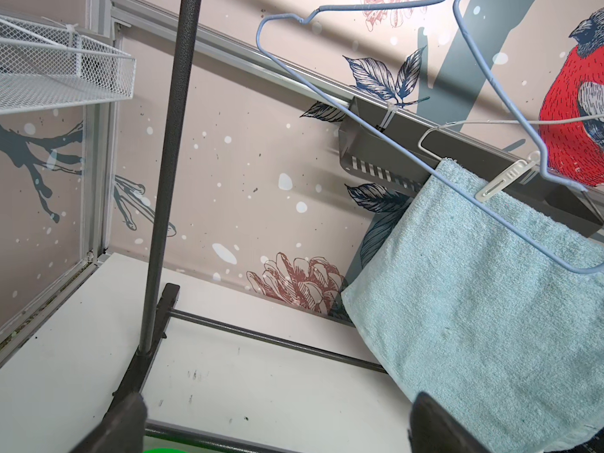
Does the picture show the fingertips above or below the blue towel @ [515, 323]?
below
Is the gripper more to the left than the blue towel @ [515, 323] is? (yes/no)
yes
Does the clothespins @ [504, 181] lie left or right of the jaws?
right
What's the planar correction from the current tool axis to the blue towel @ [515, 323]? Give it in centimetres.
30.6 centimetres right, then 17.1 centimetres down
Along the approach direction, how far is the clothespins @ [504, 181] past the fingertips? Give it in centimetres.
approximately 26.9 centimetres
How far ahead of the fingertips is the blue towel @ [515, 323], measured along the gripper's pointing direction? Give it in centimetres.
approximately 22.7 centimetres
